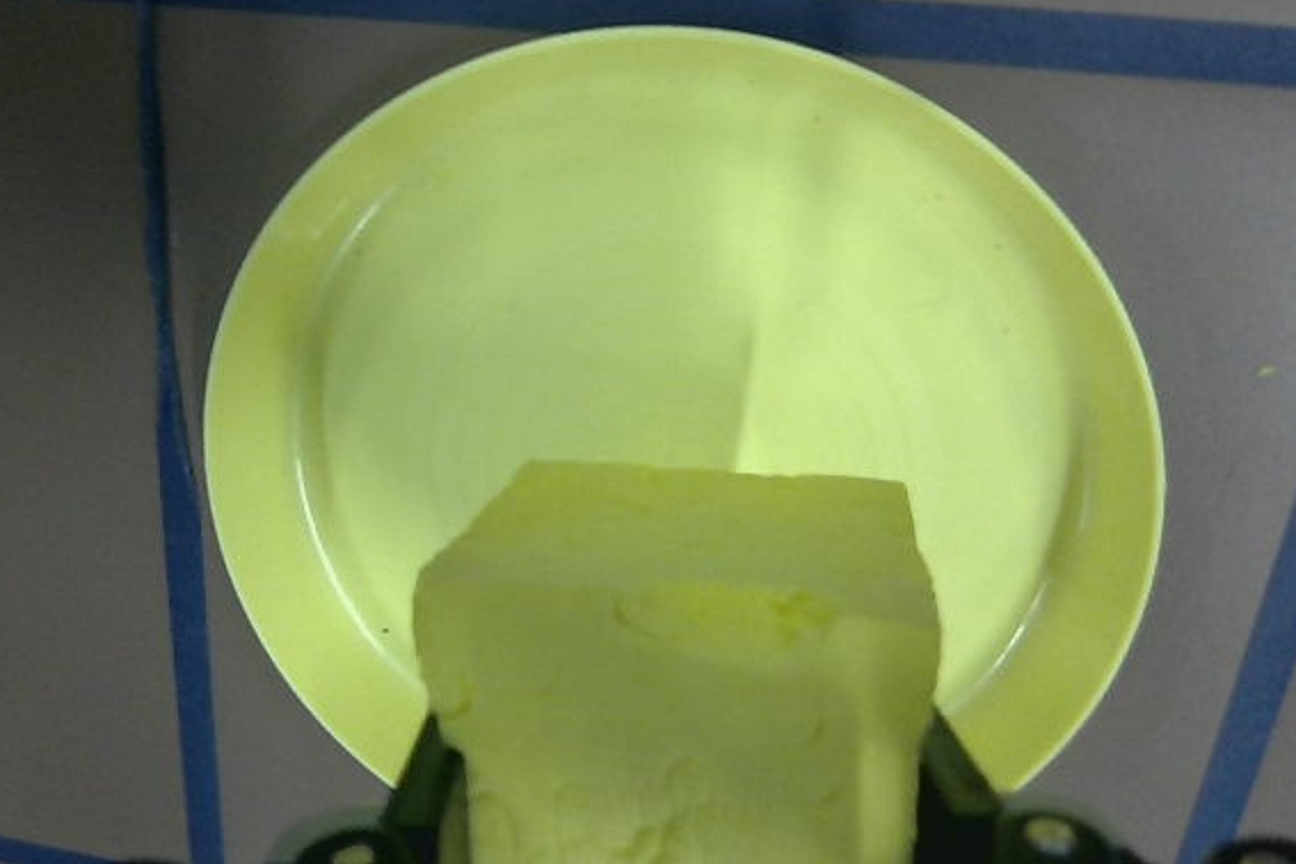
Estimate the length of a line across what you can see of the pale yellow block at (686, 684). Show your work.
True size ≈ 5.9 cm
Edge pixels: (428, 684), (933, 684)
Apparent size = 933 - 428 = 505 px
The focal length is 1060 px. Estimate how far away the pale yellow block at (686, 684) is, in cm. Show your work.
Depth = focal length · true size / apparent size = 1060 · 5.9 / 505 = 12.4 cm
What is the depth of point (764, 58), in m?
0.191
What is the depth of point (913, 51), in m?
0.193
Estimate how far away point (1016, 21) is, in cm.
18.9
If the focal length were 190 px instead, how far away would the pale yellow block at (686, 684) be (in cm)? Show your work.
Depth = focal length · true size / apparent size = 190 · 5.9 / 505 = 2.2 cm
